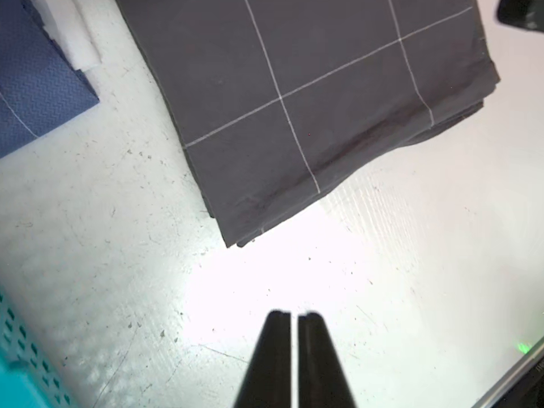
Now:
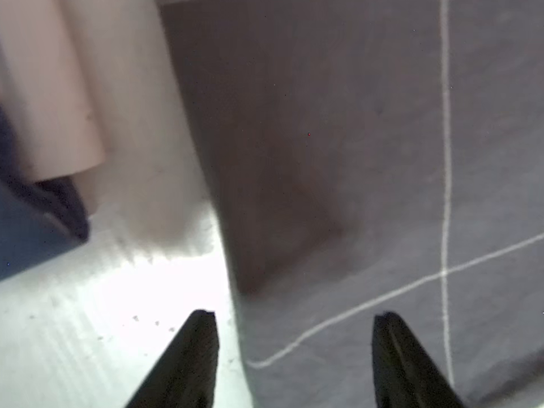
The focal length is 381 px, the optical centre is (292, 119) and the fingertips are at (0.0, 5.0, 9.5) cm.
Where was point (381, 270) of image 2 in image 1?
[245, 98]
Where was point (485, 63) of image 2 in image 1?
out of view
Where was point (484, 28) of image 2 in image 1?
out of view
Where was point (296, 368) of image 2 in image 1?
[212, 149]
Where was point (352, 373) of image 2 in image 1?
[246, 155]
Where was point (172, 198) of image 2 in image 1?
[137, 83]
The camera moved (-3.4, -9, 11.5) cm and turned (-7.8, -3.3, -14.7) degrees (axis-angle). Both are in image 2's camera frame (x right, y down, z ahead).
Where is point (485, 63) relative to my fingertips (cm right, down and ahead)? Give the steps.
In image 1: out of view, so can't triangulate
Depth ≈ 10.1 cm
Right of the camera = (x − centre x) × depth ÷ focal length = (485 − 292) × 10.1 ÷ 381 = 5.1 cm
Down from the camera = (y − centre y) × depth ÷ focal length = (63 − 119) × 10.1 ÷ 381 = -1.5 cm
Offset = (right, down, depth) − fingertips = (5.1, -1.5, 10.1) − (0.0, 5.0, 9.5) = (5.1, -6.5, 0.6) cm
Is that point where the fingertips would close? no
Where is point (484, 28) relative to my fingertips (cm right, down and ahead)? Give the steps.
In image 1: out of view, so can't triangulate
Depth ≈ 9.7 cm
Right of the camera = (x − centre x) × depth ÷ focal length = (484 − 292) × 9.7 ÷ 381 = 4.9 cm
Down from the camera = (y − centre y) × depth ÷ focal length = (28 − 119) × 9.7 ÷ 381 = -2.3 cm
Offset = (right, down, depth) − fingertips = (4.9, -2.3, 9.7) − (0.0, 5.0, 9.5) = (4.9, -7.3, 0.2) cm
Is that point where the fingertips would close? no
